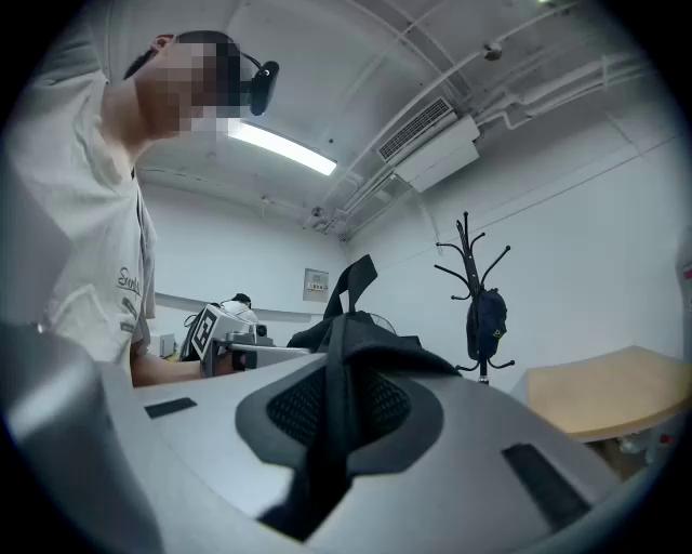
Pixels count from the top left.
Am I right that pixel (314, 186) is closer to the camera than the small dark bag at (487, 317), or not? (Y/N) N
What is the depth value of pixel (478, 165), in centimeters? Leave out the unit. 141.8
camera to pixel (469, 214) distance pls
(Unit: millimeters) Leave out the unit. 1519
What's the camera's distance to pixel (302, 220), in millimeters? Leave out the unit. 2791
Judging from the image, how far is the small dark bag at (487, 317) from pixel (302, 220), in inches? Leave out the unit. 113.2
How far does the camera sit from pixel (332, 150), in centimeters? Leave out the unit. 186.6
